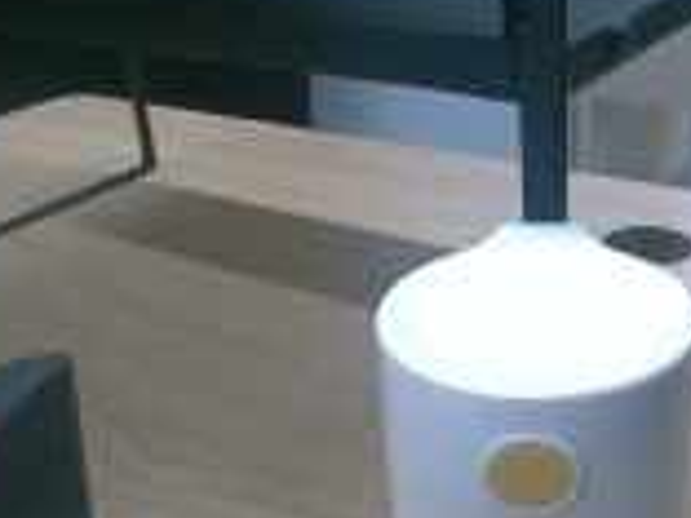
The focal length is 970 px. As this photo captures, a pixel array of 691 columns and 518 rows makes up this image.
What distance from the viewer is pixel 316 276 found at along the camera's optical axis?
1.840 feet

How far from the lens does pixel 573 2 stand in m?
0.32

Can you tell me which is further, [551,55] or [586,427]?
[551,55]

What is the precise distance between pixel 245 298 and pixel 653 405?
15.05 inches

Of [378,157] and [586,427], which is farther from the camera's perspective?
[378,157]

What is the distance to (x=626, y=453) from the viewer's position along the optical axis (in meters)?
0.18

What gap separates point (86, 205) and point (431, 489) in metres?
0.55

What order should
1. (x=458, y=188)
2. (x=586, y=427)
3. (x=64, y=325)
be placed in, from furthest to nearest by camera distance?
(x=458, y=188) → (x=64, y=325) → (x=586, y=427)

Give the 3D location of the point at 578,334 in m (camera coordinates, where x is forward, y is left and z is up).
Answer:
(0.185, -0.046, -0.015)

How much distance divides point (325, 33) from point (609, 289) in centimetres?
15.1

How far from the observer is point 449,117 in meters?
2.00

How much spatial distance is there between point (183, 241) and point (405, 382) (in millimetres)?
453

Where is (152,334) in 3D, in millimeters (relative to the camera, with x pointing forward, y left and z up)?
(514, 99, -40)

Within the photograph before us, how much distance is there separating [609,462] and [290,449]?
0.24 m

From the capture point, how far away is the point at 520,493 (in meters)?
0.18

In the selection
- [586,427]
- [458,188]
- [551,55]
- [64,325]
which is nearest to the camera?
[586,427]

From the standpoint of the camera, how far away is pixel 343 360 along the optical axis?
470 mm

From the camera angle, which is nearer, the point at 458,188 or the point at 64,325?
the point at 64,325

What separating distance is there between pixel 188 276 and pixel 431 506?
15.61 inches

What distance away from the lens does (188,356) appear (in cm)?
49.1

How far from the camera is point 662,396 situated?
180 millimetres

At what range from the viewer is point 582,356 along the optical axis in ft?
0.59

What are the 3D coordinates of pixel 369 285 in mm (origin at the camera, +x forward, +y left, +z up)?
(547, -15, -15)
